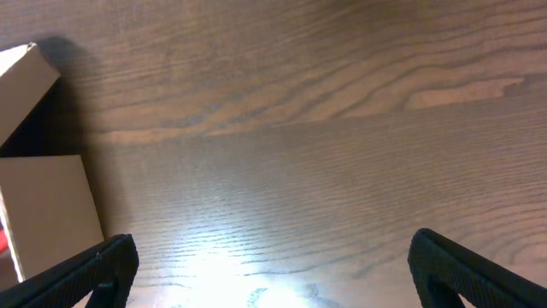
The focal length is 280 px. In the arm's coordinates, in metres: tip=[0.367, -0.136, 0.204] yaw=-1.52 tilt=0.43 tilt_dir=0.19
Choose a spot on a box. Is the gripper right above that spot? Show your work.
Box: at (47, 215)
Where the gripper would land: (283, 182)
Offset right in the picture ≈ -0.229 m
Offset up in the picture ≈ -0.028 m
Picture right, in the arm's axes = (cos(yaw), sin(yaw)) = (cos(-1.52), sin(-1.52)) = (0.051, -0.999)
Picture up, in the arm's axes = (-sin(yaw), cos(yaw)) = (0.999, 0.051)
Move = offset right × picture right + offset up × picture up = -0.229 × (0.051, -0.999) + (-0.028) × (0.999, 0.051) = (-0.040, 0.227) m
Target = tip + move = (0.367, -0.136) + (-0.040, 0.227) = (0.327, 0.091) m
Distance to move = √((-0.040)² + 0.227²) = 0.230 m
Lined up (within 0.02 m)? 0.230 ≥ 0.02, so no
